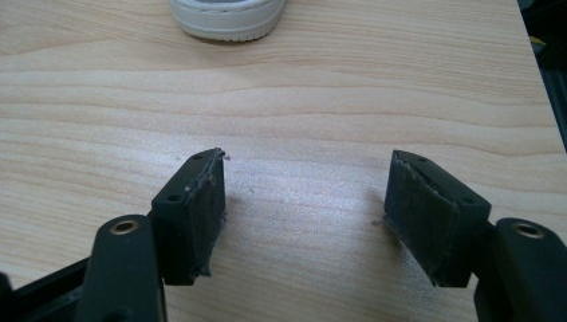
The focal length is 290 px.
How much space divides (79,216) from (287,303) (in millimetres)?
81

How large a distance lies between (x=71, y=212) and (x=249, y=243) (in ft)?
0.219

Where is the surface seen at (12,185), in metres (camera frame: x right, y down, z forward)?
(-0.104, 0.010, 0.111)

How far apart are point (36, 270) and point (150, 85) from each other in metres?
0.085

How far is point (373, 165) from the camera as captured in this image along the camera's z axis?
4.61 inches

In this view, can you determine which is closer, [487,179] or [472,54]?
[487,179]

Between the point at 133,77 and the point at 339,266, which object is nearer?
the point at 339,266

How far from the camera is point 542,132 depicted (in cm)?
12.6

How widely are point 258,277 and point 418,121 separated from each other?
93 millimetres

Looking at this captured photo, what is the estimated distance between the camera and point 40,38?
150 millimetres

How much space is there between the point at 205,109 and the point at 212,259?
6.5 centimetres

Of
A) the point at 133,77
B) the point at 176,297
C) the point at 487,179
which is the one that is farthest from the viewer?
the point at 133,77

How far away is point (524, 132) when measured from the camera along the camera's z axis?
0.413 feet

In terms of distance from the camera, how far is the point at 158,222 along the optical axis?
0.205 feet

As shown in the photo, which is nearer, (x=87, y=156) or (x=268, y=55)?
(x=87, y=156)

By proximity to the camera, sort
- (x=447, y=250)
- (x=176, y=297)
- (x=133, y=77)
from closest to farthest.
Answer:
(x=447, y=250), (x=176, y=297), (x=133, y=77)

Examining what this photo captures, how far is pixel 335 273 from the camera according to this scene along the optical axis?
3.83 inches

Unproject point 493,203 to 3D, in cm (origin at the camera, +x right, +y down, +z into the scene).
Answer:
(8.0, 1.6, 11.0)

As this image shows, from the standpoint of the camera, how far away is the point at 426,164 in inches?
3.19

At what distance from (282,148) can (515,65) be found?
0.127m

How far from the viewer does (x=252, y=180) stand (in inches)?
4.45

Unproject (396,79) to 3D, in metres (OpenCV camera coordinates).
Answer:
(0.054, -0.039, 0.140)

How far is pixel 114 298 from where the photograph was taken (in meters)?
0.044
